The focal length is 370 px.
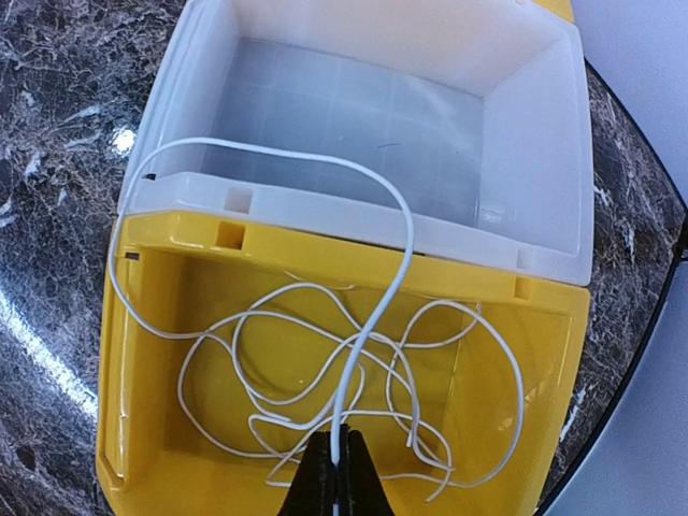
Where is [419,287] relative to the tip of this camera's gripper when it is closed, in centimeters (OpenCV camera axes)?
(2.4, -4.4, 0.8)

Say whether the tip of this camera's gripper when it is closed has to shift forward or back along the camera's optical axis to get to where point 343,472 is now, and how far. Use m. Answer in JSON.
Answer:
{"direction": "back", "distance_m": 0.022}

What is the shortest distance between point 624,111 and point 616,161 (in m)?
0.06

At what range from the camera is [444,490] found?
0.491 ft

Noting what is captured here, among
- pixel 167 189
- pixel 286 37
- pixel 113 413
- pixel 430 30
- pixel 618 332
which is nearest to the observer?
pixel 167 189

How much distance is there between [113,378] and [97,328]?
5.0 cm

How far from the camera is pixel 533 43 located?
133 mm

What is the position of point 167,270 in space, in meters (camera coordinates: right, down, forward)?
(-0.069, 0.005, 0.143)

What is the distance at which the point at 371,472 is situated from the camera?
71mm

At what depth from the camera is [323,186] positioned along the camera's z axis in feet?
0.58

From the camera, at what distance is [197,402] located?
160 millimetres

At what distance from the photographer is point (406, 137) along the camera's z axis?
0.18m

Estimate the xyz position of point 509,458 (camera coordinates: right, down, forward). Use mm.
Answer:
(68, 77, 117)

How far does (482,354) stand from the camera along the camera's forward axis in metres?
0.16

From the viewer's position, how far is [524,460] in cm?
11.3

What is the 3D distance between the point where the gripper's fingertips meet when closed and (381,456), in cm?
9.6

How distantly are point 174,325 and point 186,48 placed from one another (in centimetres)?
12.3

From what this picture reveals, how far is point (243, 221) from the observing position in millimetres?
94

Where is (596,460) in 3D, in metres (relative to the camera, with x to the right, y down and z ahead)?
(0.234, 0.180, 0.237)

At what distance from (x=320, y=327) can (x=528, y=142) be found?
0.426 ft

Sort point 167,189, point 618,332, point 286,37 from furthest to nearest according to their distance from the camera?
point 618,332 > point 286,37 > point 167,189

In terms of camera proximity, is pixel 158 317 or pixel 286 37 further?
pixel 286 37

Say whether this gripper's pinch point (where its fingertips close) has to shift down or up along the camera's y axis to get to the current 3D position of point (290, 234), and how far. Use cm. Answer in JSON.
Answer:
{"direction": "up", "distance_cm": 5.8}

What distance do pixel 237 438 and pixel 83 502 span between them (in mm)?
112

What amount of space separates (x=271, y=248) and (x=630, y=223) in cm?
27.1

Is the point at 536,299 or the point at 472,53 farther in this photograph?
the point at 472,53

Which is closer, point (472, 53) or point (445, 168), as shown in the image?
point (472, 53)
